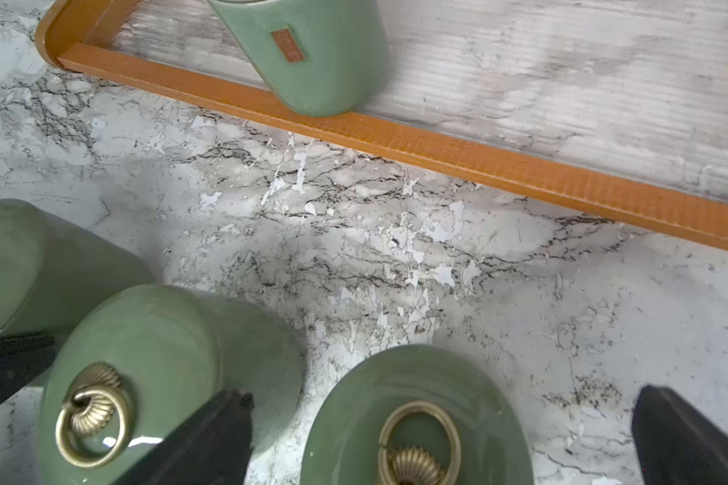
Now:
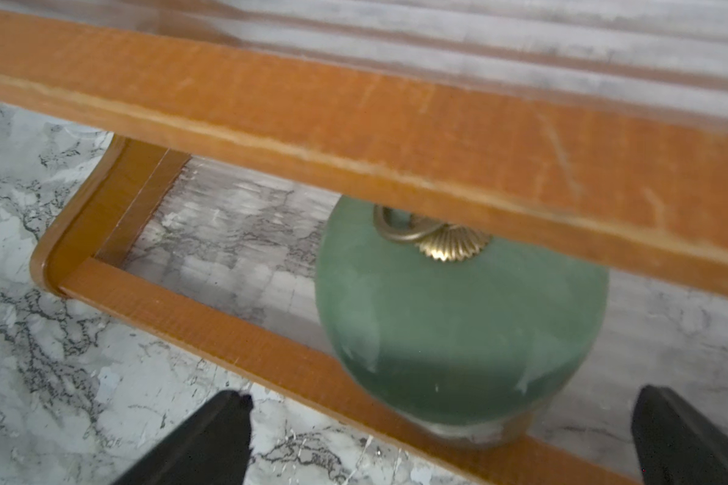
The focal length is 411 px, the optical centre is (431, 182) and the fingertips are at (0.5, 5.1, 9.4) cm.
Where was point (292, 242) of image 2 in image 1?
[225, 35]
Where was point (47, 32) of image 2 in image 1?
out of view
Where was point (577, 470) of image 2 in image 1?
[381, 125]
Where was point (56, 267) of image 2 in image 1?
[53, 44]
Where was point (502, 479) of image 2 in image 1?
[335, 130]
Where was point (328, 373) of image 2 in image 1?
[238, 91]
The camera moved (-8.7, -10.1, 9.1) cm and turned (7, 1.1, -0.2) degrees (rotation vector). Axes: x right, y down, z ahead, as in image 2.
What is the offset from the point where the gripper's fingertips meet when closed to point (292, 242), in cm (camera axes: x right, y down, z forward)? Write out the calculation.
Match in image 1: (225, 35)
Lens distortion: small, but non-square pixels can throw off triangulation
Estimated depth: about 23.4 cm
Right of the camera: about -7.9 cm
Down from the camera: about 3.2 cm
From the fingertips = (right, down, depth) - fingertips = (-7.9, 3.2, 23.4) - (0.5, 5.1, 9.4) = (-8.4, -1.9, 14.0) cm
Would the fingertips close on that exact spot? no
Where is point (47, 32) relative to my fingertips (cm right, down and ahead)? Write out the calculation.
Match in image 1: out of view, so can't triangulate
Estimated depth: about 9.0 cm
Right of the camera: about -8.5 cm
Down from the camera: about -3.1 cm
From the fingertips = (right, down, depth) - fingertips = (-8.5, -3.1, 9.0) - (0.5, 5.1, 9.4) = (-9.0, -8.2, -0.4) cm
Would the fingertips close on that exact spot? no
